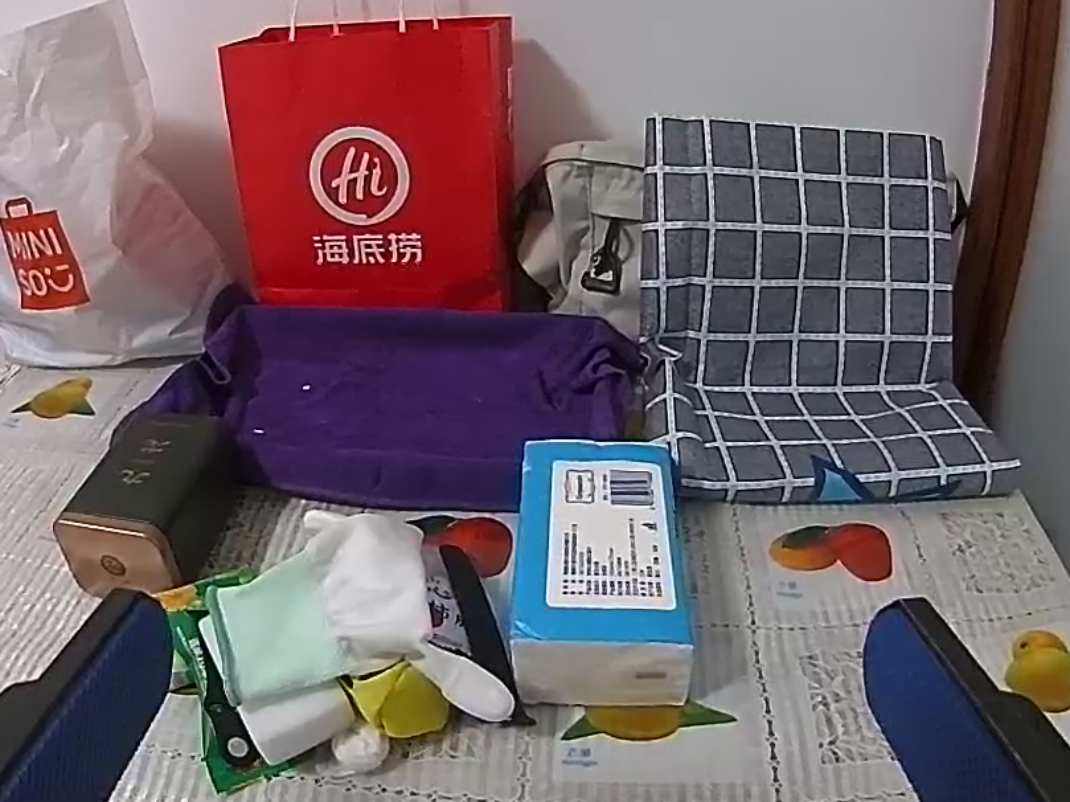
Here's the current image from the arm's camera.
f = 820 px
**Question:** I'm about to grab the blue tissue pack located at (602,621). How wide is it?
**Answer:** 0.087 meters.

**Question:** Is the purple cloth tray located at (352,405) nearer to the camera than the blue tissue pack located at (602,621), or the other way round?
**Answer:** The blue tissue pack.

